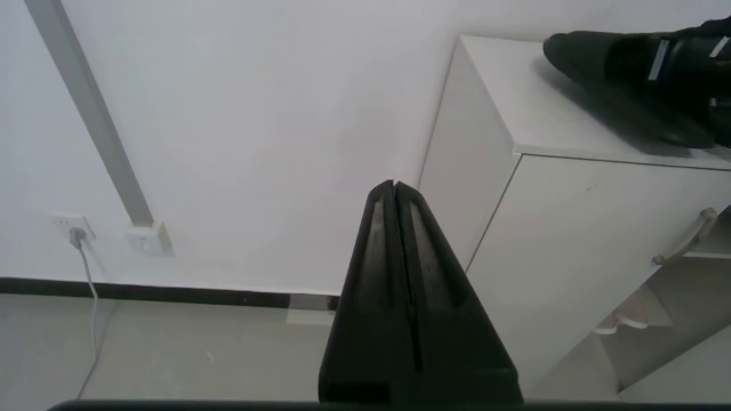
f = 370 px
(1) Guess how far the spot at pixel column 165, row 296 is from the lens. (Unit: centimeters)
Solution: 111.5
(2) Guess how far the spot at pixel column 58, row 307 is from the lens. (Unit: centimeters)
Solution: 109.3
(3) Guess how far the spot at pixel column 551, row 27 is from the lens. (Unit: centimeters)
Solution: 59.8
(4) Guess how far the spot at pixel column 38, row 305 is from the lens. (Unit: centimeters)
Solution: 109.3
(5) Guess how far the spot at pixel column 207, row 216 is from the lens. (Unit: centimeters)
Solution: 89.0
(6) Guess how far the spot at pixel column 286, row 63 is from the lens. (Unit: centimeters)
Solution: 63.7
